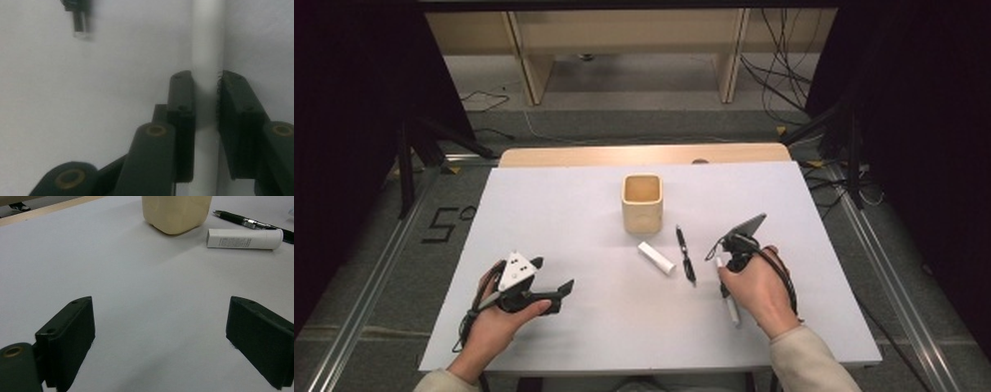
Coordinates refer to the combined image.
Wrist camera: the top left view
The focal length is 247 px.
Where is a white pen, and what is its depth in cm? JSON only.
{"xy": [207, 22], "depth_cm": 8.4}
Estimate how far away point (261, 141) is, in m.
0.068
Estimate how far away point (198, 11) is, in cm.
8.5
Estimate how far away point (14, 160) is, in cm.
14.2
